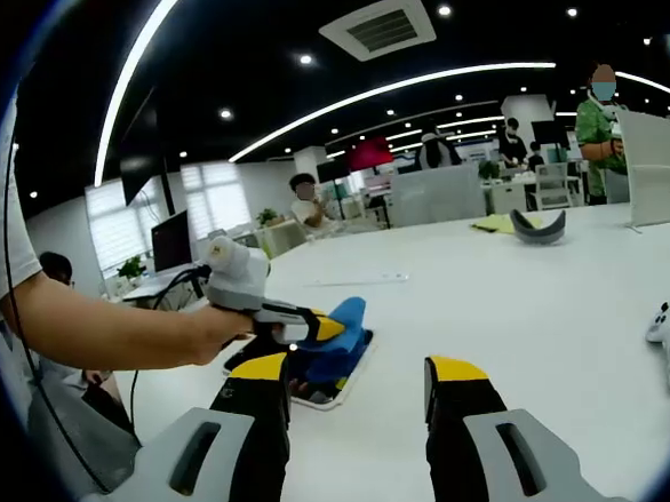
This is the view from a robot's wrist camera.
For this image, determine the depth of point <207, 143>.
Roughly 154.4 inches.

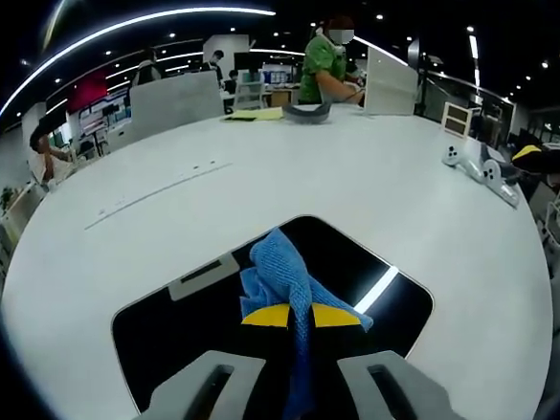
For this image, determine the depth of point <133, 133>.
Roughly 26.1 inches.

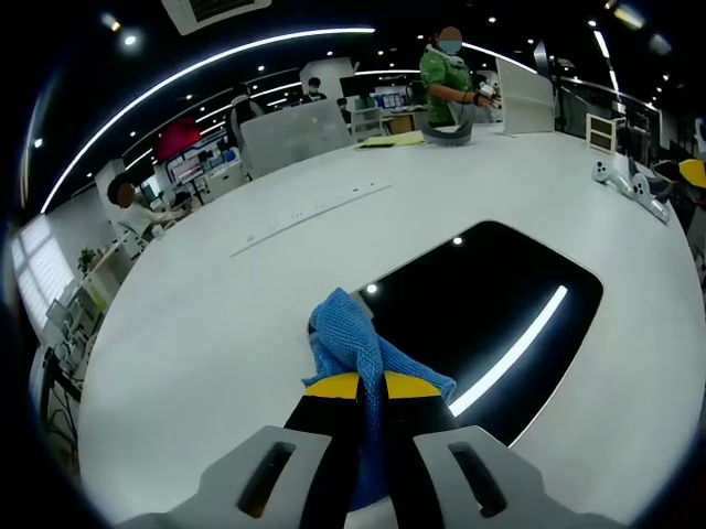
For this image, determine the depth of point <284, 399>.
Roughly 5.2 inches.

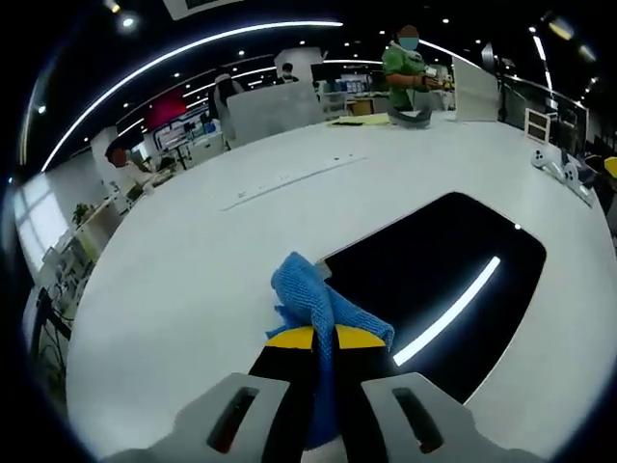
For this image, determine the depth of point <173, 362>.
Roughly 4.6 inches.

